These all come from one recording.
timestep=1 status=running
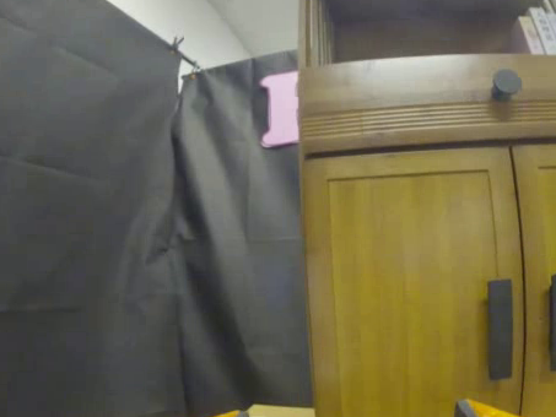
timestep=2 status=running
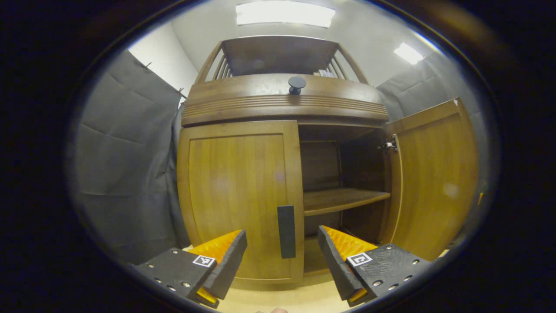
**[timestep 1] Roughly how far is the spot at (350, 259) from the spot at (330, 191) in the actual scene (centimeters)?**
9.6

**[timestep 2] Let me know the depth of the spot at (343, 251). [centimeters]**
7.6

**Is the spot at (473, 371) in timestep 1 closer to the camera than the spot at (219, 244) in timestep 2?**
no

